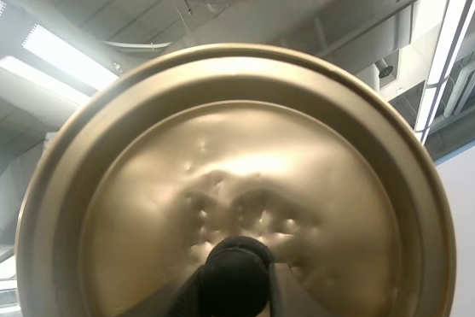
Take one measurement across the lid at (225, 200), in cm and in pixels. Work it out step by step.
Actual size ≈ 16.7 cm
Edge pixels: (28, 190), (448, 212)
Size in pixels = √((448 - 28)² + (212 - 190)²) = 421 px
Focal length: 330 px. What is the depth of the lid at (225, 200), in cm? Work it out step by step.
Distance = focal length · actual size / size in pixels = 330 · 16.7 / 421 = 13.1 cm
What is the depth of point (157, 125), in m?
0.14
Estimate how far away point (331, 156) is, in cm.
14.0
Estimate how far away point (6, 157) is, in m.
2.92
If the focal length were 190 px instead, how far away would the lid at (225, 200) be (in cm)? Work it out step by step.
Distance = focal length · actual size / size in pixels = 190 · 16.7 / 421 = 7.5 cm
